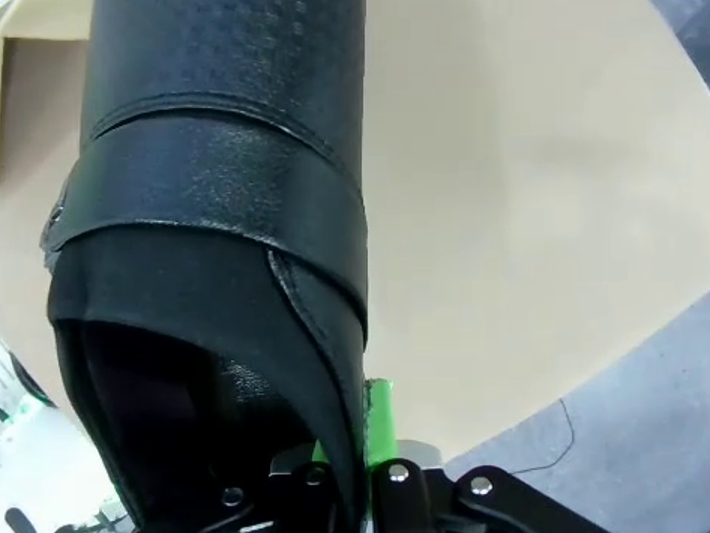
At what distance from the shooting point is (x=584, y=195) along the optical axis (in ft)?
1.001

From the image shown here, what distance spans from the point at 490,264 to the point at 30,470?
0.485 metres

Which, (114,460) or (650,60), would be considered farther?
(650,60)

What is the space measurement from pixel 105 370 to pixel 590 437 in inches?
56.23

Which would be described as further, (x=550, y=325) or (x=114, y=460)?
(x=550, y=325)

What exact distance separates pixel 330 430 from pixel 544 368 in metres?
0.287

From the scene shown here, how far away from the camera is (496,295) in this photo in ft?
1.115

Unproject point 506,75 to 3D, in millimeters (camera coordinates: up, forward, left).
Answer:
(108, 294, -89)

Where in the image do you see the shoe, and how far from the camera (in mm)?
[218,158], 92 mm

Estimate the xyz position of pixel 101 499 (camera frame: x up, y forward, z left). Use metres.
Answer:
(-0.262, 0.526, 0.275)

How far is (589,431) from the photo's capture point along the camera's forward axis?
1.288 meters

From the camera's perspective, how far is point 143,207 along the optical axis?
0.087 m

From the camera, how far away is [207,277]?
8.6cm

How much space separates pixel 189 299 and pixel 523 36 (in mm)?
270

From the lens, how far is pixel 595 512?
136.7cm

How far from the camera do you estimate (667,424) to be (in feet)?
4.032

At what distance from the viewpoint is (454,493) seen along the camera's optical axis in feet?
0.327

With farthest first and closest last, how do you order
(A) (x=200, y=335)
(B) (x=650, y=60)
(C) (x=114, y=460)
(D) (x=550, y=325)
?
(D) (x=550, y=325) → (B) (x=650, y=60) → (C) (x=114, y=460) → (A) (x=200, y=335)
